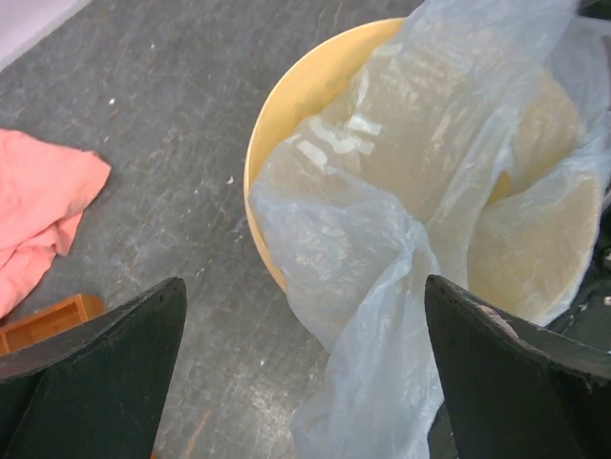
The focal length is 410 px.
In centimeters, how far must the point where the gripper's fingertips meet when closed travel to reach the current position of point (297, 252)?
9.3

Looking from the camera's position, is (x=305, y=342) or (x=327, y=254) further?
(x=305, y=342)

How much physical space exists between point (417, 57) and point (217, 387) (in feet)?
1.301

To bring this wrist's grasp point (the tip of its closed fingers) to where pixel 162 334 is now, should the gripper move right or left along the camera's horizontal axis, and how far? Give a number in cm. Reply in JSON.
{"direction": "left", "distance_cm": 4.2}

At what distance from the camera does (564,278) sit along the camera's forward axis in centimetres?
25.1

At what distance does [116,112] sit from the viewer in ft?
1.820

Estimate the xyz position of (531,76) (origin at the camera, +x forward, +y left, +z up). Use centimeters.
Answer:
(25.6, -14.2, 9.6)

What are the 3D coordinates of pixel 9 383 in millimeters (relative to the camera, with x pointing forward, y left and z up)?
(61, 44, -23)

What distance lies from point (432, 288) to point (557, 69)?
0.225 meters

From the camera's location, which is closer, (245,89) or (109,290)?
(109,290)

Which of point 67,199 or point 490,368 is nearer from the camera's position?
point 490,368

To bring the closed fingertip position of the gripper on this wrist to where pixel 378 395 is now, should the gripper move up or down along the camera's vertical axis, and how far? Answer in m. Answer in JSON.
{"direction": "down", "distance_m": 0.068}

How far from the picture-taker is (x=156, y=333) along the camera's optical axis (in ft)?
0.386

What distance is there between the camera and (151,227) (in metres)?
0.517

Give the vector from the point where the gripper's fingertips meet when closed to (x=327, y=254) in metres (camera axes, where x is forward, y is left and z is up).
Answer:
(0.090, -0.014, 0.004)

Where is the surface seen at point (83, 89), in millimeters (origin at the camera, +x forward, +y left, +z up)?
(564, 304, 191)

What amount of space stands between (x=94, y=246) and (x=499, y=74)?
18.73 inches

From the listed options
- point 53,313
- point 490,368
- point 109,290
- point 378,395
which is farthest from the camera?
point 109,290

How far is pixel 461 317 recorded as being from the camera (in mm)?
110

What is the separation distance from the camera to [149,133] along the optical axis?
54.7 centimetres

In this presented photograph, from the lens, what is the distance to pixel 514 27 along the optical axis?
10.26 inches

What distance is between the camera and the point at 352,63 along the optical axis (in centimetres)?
32.1

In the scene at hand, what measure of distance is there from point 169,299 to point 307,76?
0.745 feet

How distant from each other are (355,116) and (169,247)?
0.322 metres

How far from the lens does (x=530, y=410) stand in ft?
0.253

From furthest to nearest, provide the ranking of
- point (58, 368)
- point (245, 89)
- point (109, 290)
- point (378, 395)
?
point (245, 89) > point (109, 290) > point (378, 395) > point (58, 368)

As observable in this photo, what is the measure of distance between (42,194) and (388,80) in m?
0.430
